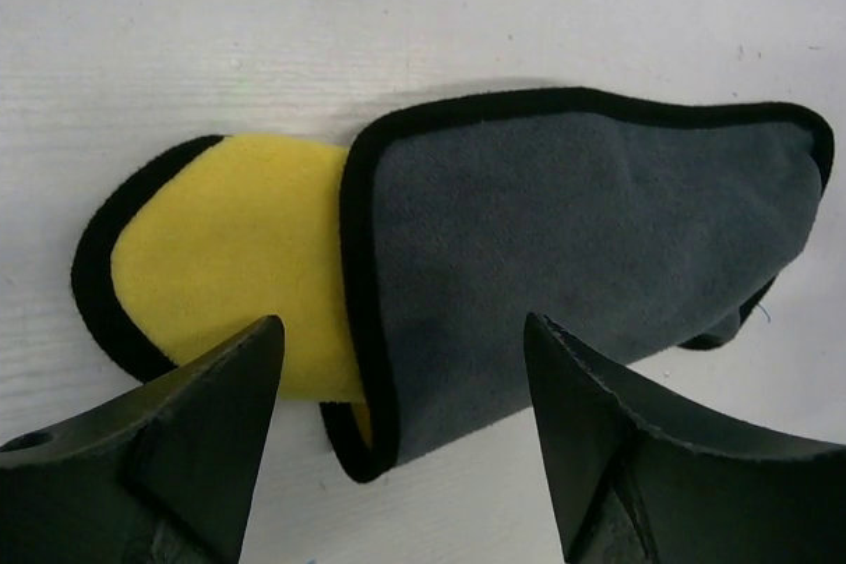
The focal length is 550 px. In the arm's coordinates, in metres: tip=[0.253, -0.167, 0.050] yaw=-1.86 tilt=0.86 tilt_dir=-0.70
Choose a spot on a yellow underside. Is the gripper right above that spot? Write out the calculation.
Yellow underside: at (232, 246)
Where the gripper would land: (383, 311)
Offset right in the image ~ -0.041 m
Offset up in the image ~ 0.020 m
Image right, in the arm's axes = (cos(yaw), sin(yaw)) = (cos(-1.86), sin(-1.86)) = (-0.285, -0.958)
Image up, in the arm's axes = (-sin(yaw), cos(yaw)) = (0.958, -0.285)
Move = offset right * image right + offset up * image up = -0.041 * (-0.285, -0.958) + 0.020 * (0.958, -0.285) = (0.031, 0.034) m
Target = tip + move = (0.253, -0.167) + (0.031, 0.034) = (0.284, -0.133) m
Length of the move = sqrt(0.031**2 + 0.034**2) = 0.046 m
Lined up (within 0.02 m)? 0.046 >= 0.02, so no
